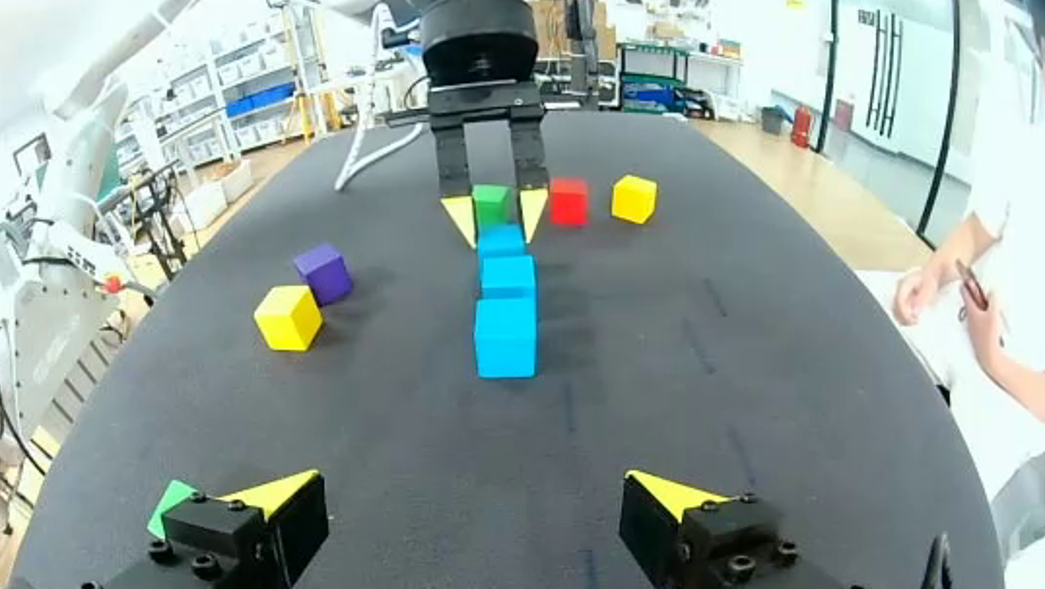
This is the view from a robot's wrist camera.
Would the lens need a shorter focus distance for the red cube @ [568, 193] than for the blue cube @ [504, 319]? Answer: No
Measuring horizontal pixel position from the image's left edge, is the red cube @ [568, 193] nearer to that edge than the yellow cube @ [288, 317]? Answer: No
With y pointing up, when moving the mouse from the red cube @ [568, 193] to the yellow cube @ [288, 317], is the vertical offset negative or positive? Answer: Negative
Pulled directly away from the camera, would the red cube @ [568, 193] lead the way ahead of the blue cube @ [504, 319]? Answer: Yes
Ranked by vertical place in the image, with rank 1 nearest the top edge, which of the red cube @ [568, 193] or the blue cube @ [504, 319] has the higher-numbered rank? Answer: The blue cube
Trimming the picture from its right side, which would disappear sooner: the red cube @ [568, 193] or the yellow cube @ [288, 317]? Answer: The red cube
